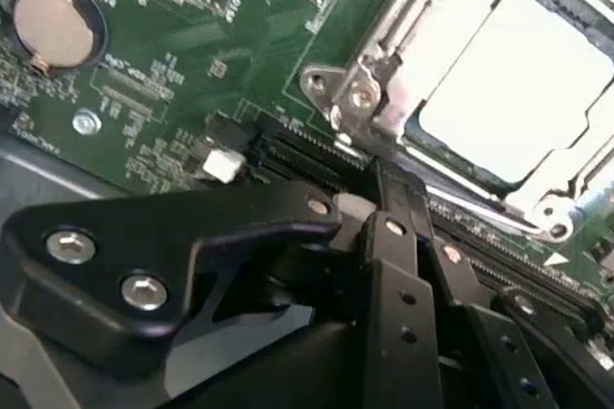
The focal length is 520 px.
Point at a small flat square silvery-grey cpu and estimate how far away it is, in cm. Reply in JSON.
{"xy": [524, 86], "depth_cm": 14.2}
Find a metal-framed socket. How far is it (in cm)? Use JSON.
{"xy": [367, 92], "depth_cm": 14.5}
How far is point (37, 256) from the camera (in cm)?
6.9
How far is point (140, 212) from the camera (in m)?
0.09
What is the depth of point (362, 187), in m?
0.16
